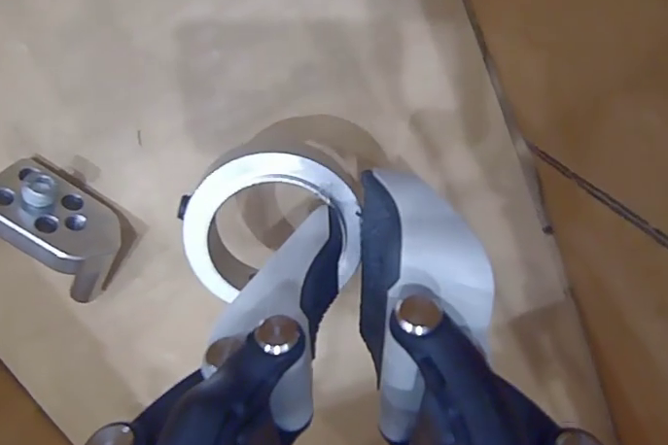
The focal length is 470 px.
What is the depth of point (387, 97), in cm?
14.1
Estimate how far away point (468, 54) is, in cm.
13.6
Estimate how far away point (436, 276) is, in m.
0.088
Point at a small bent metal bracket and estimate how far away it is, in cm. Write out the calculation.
Position in the image: (40, 212)
Endpoints: (27, 253), (79, 185)
Size in the image = √((79 - 27)² + (253 - 185)²) = 86 px
Real size ≈ 2.6 cm
Depth = focal length × real size / size in the image = 470 × 2.6 / 86 = 14.2 cm
